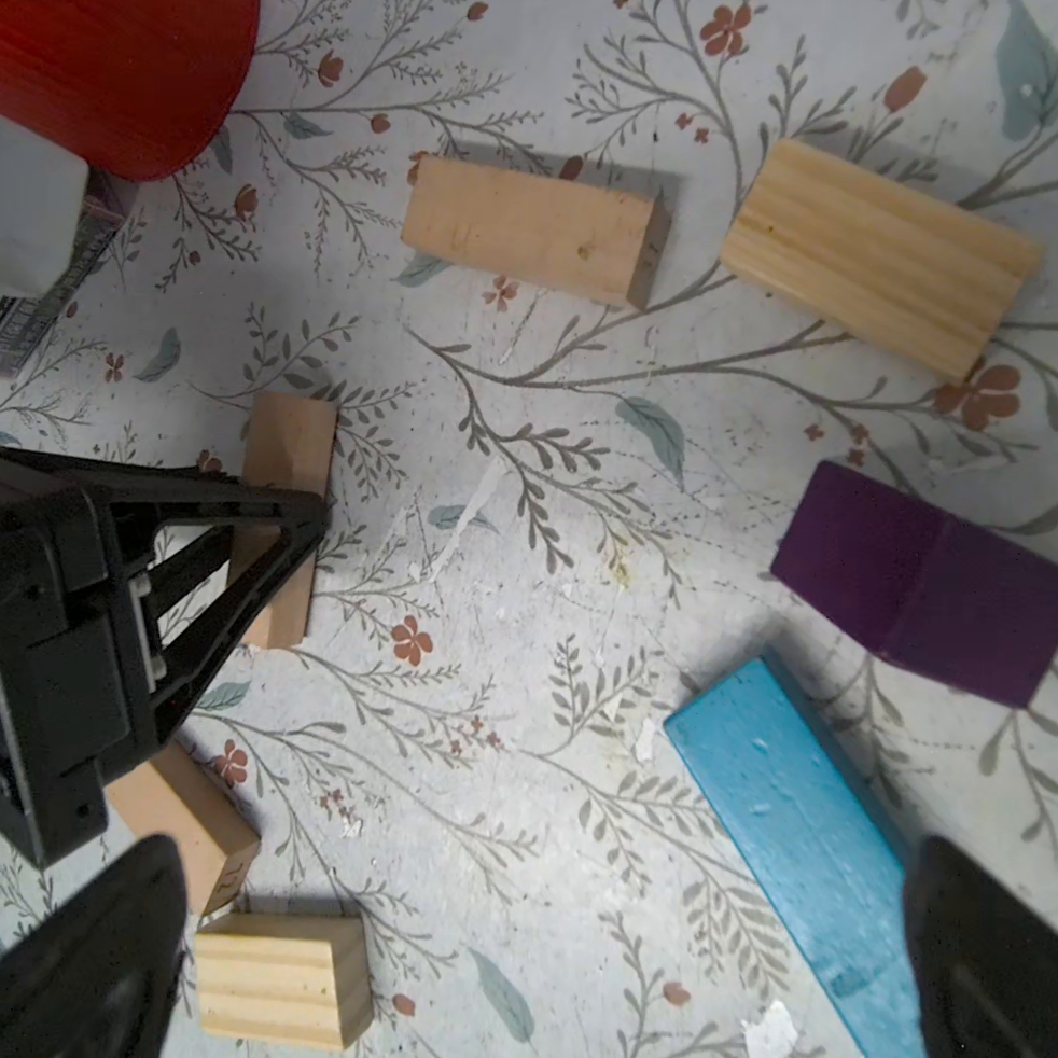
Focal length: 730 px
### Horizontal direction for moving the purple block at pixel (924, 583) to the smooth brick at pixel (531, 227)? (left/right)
left

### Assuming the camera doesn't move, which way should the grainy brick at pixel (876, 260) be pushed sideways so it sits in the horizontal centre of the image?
left

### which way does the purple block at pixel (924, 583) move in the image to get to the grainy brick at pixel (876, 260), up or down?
up

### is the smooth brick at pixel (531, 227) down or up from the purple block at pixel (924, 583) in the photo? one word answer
up

